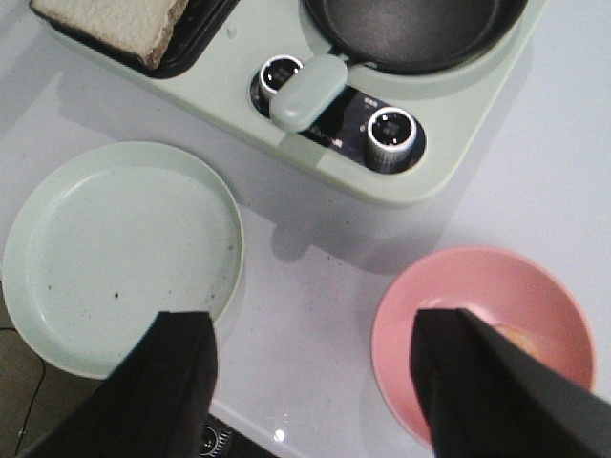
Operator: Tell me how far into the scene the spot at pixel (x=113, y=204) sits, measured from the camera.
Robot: approximately 0.387 metres
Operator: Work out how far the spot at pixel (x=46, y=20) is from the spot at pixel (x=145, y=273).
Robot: approximately 0.210 metres
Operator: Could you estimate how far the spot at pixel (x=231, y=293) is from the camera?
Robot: approximately 0.346 metres
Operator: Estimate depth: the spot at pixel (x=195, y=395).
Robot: approximately 0.095 metres
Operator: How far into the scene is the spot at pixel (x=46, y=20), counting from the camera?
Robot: approximately 0.366 metres
